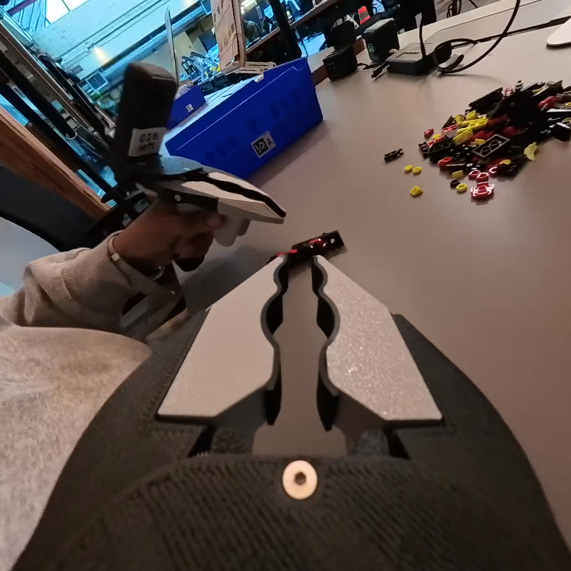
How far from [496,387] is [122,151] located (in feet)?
1.17

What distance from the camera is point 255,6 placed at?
4.53 m

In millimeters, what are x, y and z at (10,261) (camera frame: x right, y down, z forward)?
(-3406, -307, 3760)

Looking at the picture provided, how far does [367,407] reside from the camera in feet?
0.21

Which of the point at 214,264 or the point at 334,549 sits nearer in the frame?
the point at 334,549

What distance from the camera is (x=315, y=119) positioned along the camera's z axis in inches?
21.22

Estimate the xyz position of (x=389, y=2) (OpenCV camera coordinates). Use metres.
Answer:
(0.752, -2.035, 1.985)

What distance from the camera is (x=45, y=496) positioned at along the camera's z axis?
156 millimetres

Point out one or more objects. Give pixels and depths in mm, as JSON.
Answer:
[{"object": "table", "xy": [477, 310], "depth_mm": 165}, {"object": "black-and-red remnant", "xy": [317, 245], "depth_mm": 267}]

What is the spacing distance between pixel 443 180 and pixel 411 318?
155 millimetres

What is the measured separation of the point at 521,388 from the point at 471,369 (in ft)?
0.07

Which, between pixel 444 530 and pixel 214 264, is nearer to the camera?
pixel 444 530

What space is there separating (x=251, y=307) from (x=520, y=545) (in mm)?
80

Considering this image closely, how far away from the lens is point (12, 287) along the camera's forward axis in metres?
3.69

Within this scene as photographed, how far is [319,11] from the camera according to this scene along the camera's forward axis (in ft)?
7.42

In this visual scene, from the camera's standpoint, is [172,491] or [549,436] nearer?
[172,491]

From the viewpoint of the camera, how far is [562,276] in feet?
0.50

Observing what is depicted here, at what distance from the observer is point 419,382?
0.229ft
